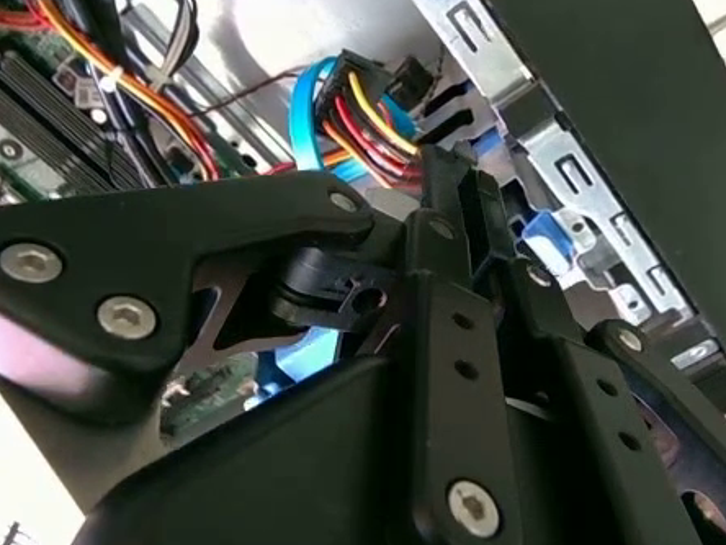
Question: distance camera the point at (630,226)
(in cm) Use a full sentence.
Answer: In this image, the depth of the point at (630,226) is roughly 17.0 centimeters.

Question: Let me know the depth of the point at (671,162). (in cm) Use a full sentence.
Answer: The point at (671,162) has a depth from the camera of 15.4 centimeters.

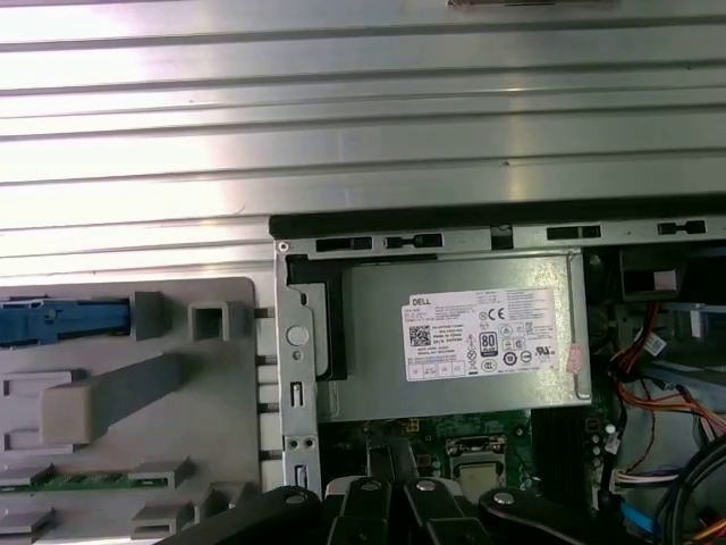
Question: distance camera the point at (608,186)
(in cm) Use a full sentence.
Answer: In this image, the depth of the point at (608,186) is roughly 38.8 centimeters.

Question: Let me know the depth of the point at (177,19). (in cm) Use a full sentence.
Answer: The point at (177,19) has a depth from the camera of 38.4 centimeters.

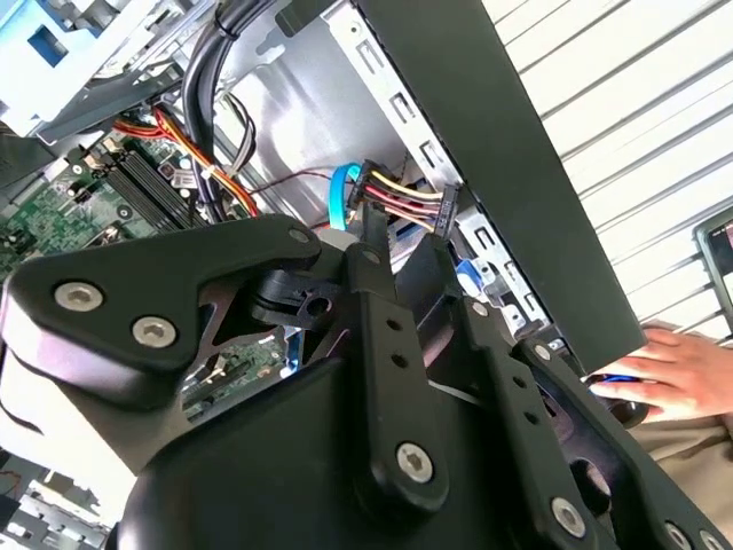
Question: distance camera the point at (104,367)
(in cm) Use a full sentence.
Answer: In this image, the depth of the point at (104,367) is roughly 6.3 centimeters.

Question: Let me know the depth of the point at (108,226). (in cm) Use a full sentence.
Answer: The point at (108,226) has a depth from the camera of 36.1 centimeters.

